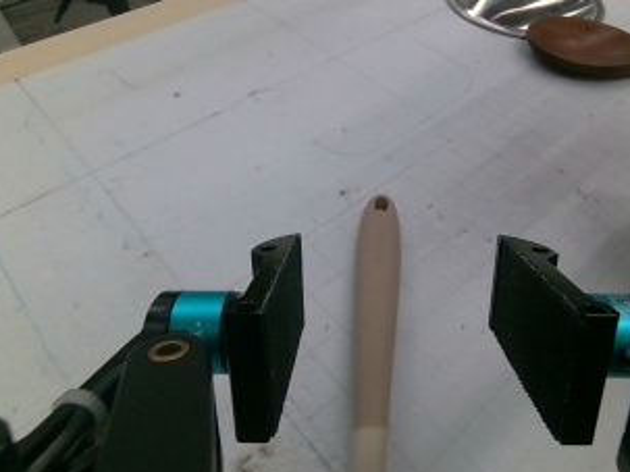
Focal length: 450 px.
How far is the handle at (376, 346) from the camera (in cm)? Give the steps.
Physical size ≈ 1.7 cm
Edges: (355, 346), (394, 347)
Size in the image = √((394 − 355)² + (347 − 346)²) = 39 px
Depth = focal length × physical size / size in the image = 450 × 1.7 / 39 = 19.6 cm
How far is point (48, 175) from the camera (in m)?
0.276
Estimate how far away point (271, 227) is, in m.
0.255
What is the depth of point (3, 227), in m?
0.251
